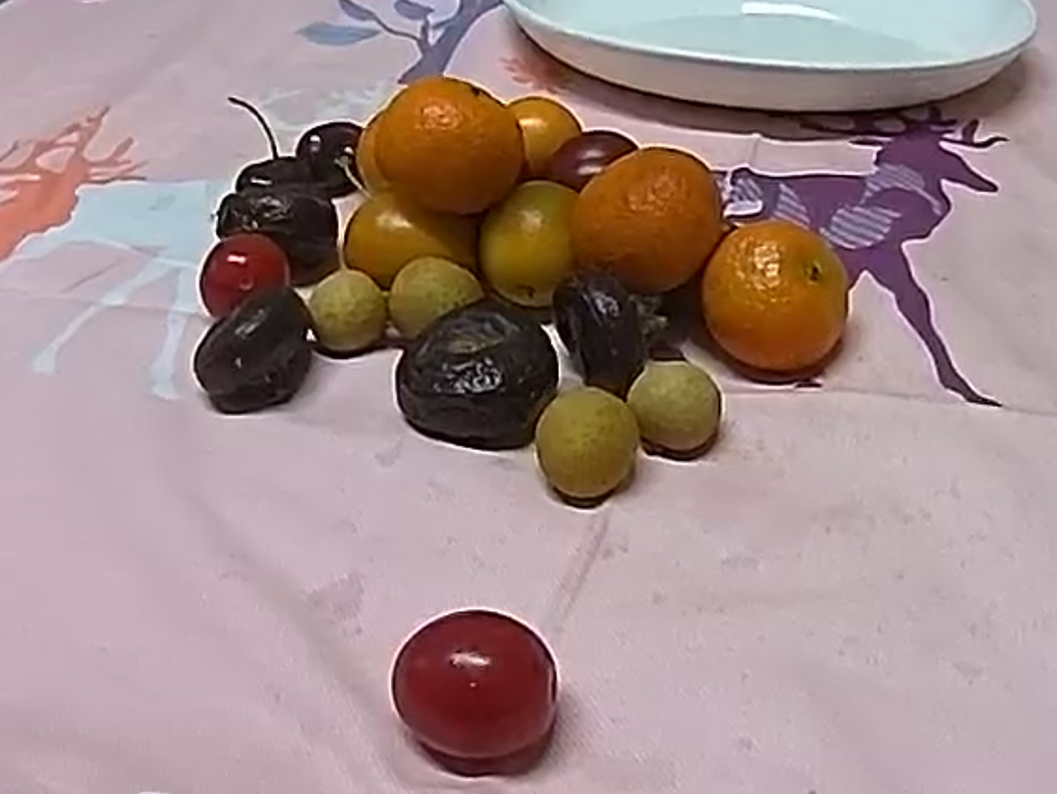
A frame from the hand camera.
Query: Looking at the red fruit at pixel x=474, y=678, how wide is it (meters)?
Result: 0.032 meters or so.
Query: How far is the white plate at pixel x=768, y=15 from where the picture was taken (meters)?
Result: I'd estimate 0.566 meters.
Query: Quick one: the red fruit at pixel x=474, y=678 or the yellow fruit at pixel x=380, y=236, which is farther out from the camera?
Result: The yellow fruit, it's more distant.
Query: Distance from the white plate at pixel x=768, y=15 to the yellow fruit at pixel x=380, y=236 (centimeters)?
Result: Just about 31.3 centimeters.
